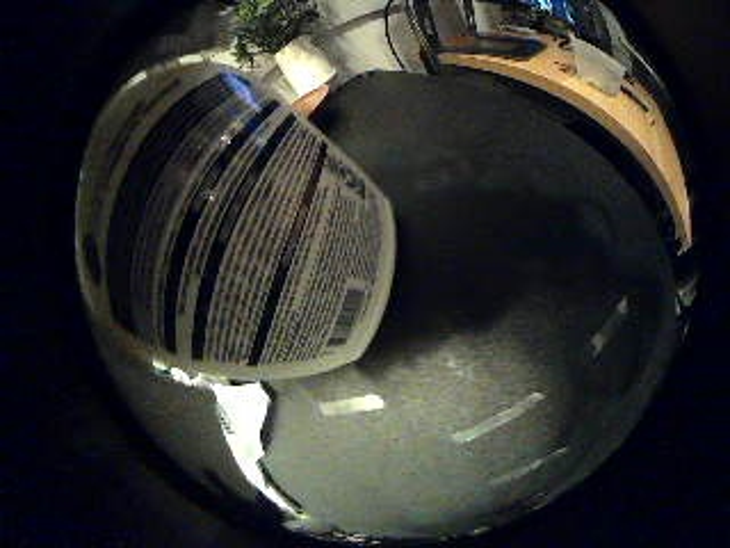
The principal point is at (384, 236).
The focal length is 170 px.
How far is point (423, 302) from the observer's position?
86 mm

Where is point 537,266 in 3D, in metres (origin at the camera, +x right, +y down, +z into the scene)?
(0.077, 0.018, 0.069)

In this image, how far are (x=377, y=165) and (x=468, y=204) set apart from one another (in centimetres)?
8.6

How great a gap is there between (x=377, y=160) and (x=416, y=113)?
0.250 ft

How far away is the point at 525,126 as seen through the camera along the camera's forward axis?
102 mm

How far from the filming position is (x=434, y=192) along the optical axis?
0.364ft

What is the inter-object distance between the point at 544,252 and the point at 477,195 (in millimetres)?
51

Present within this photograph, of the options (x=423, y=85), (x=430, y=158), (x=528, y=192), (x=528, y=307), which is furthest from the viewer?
(x=423, y=85)

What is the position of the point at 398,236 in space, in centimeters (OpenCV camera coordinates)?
(0.7, 0.3, 10.8)

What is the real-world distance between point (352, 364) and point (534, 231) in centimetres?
12.9

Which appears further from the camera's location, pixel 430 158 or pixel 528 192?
pixel 430 158

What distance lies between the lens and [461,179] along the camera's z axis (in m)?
0.107

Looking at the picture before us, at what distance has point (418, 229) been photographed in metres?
0.105

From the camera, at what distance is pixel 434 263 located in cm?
9.2

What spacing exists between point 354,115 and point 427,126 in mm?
132

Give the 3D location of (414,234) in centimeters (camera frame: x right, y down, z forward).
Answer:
(1.6, 0.1, 10.5)

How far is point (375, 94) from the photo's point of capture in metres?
0.228

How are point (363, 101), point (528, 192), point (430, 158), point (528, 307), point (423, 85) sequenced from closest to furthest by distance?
point (528, 307) → point (528, 192) → point (430, 158) → point (423, 85) → point (363, 101)

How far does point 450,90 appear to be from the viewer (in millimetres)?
159

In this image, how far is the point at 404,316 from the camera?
87mm

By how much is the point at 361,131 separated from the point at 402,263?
0.167m

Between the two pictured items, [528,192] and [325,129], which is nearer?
[528,192]

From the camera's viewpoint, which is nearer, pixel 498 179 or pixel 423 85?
pixel 498 179
